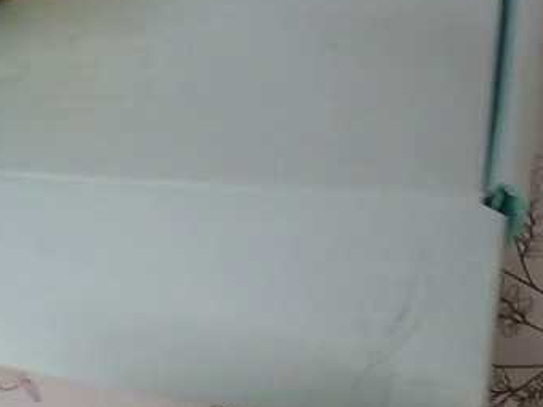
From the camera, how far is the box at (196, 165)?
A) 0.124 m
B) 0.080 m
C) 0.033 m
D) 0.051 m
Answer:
A
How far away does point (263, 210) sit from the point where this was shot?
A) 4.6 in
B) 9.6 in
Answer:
A
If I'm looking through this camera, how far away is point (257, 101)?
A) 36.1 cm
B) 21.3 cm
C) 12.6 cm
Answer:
C
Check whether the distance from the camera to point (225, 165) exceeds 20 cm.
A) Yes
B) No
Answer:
B
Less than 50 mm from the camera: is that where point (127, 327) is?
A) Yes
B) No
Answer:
B
